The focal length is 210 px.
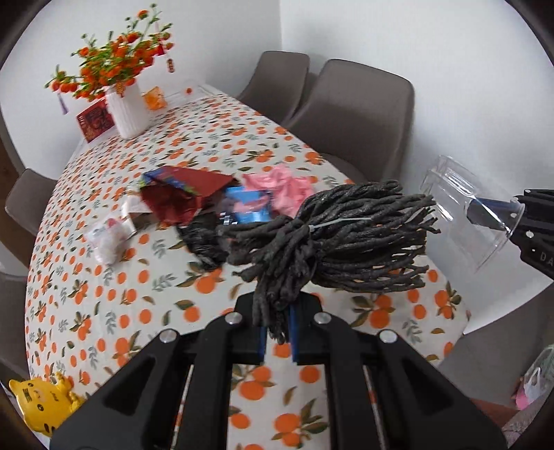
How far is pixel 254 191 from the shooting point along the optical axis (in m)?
0.295

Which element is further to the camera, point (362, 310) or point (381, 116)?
point (381, 116)

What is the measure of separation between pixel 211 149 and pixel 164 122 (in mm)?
343

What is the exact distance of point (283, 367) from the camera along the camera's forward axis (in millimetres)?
186

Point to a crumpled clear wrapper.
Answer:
(107, 239)

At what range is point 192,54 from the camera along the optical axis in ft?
2.559

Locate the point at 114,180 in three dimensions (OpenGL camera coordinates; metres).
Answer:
(-0.412, 0.112, -0.411)

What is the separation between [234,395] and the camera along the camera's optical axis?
0.166m

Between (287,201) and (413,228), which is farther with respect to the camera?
(287,201)

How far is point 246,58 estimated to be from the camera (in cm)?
94.0

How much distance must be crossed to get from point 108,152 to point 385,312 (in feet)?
2.793

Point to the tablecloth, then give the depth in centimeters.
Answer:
[104,294], 23.3 centimeters

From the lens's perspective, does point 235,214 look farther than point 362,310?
Yes

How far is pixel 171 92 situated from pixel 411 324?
4.286ft

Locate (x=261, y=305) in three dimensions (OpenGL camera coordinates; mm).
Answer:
(-7, -33, -82)

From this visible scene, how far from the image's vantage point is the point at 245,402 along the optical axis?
0.527 feet

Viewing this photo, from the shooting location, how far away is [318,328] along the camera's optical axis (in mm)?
74

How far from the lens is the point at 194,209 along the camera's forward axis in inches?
12.08

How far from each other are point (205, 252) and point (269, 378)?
0.546ft
